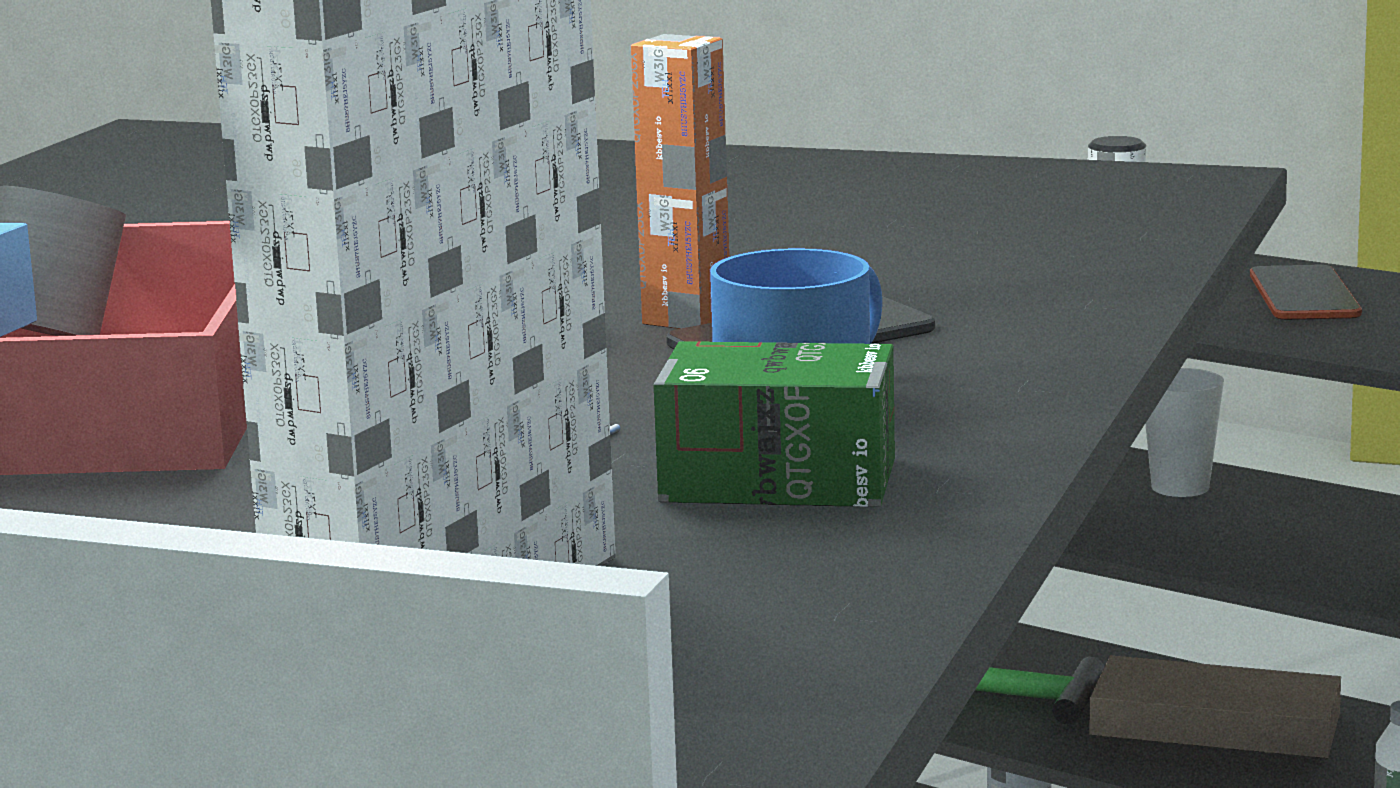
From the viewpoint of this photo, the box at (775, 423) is 1.41 meters away.
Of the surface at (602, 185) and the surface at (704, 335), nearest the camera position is the surface at (704, 335).
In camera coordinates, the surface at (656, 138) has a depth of 1.71 meters.
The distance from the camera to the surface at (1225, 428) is 4.31 meters.
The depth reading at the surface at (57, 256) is 1.65 meters.
